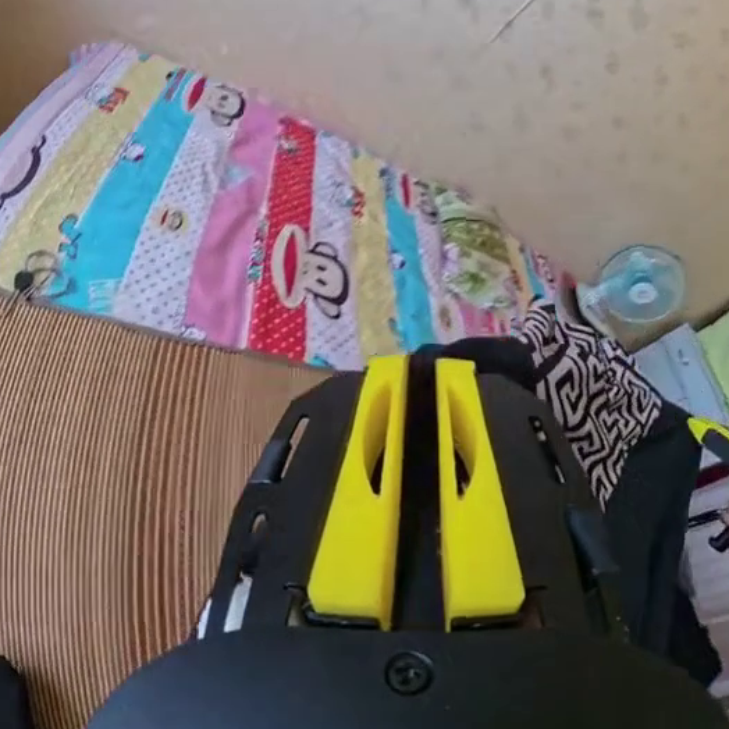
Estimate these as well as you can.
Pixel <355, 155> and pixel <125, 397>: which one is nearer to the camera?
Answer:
pixel <125, 397>
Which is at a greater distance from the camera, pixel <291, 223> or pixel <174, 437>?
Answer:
pixel <291, 223>
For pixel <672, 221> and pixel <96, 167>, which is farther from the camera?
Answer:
pixel <672, 221>
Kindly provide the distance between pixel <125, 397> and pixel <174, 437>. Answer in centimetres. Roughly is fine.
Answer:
10 cm
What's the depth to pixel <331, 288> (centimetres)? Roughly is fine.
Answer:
86 cm
